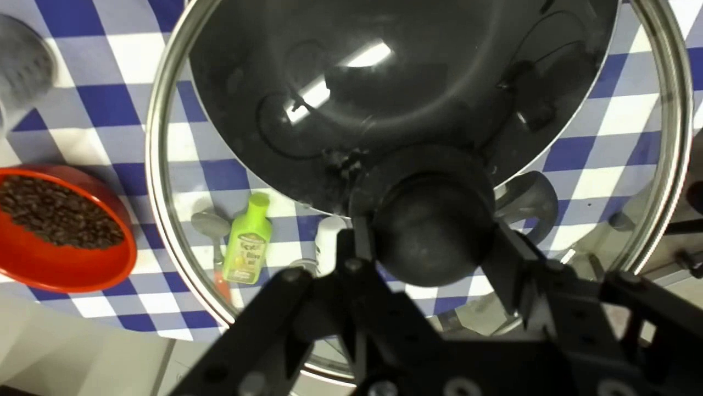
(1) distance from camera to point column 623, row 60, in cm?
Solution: 35.0 centimetres from the camera.
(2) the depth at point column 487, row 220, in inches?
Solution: The camera is 6.0 inches from point column 487, row 220.
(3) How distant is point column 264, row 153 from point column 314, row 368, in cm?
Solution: Just about 10.7 centimetres.
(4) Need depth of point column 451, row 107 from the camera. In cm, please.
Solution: Maybe 19.1 centimetres.
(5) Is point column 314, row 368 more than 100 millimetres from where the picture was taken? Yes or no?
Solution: yes
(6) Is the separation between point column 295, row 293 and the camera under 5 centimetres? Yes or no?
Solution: no
